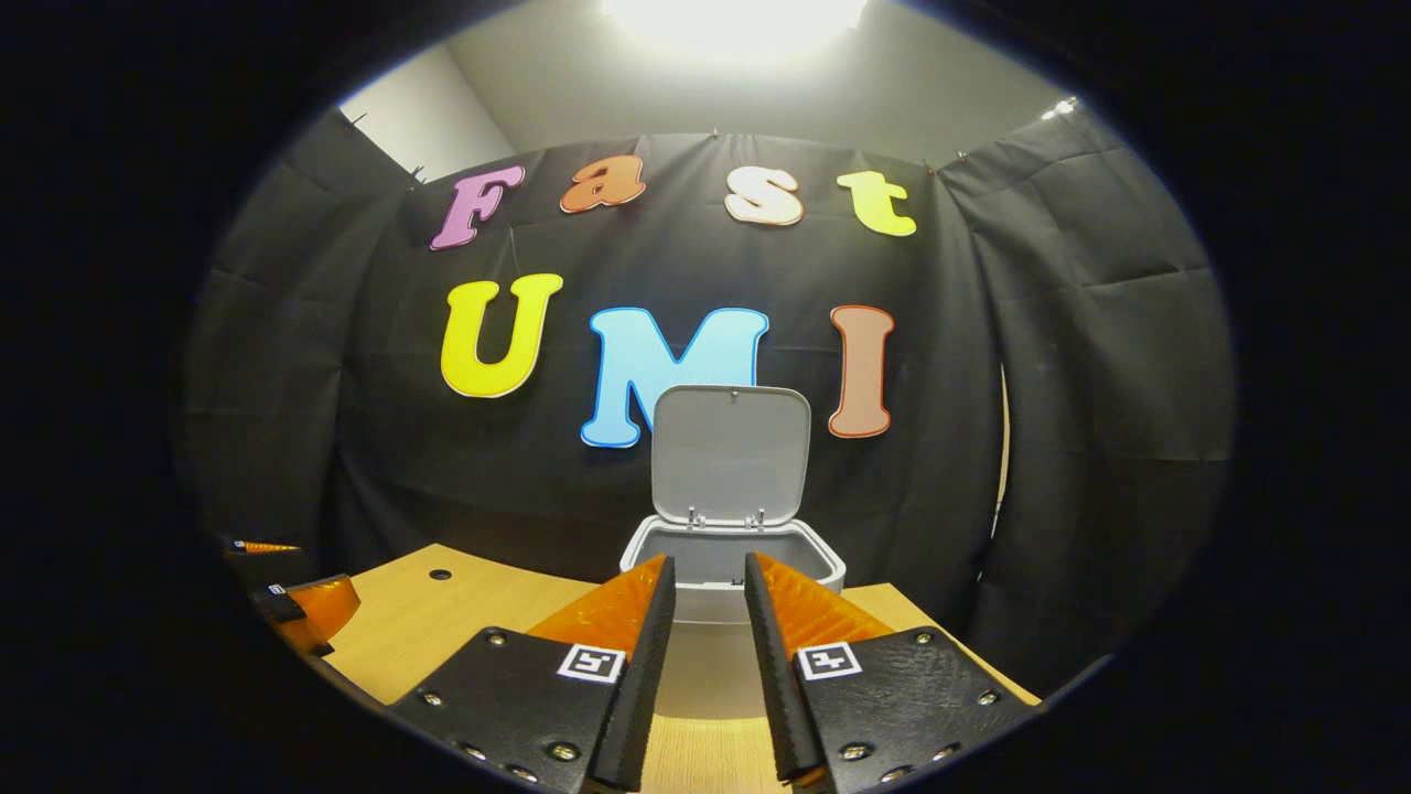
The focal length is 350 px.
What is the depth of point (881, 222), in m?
0.66
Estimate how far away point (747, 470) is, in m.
0.42
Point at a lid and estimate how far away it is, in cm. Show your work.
Location: (728, 428)
Edge pixels: (651, 453), (806, 458)
Span in pixels = √((806 - 651)² + (458 - 453)²) = 155 px
Physical span ≈ 19.1 cm
Depth = focal length × physical span / span in pixels = 350 × 19.1 / 155 = 43.1 cm
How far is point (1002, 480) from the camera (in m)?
0.55
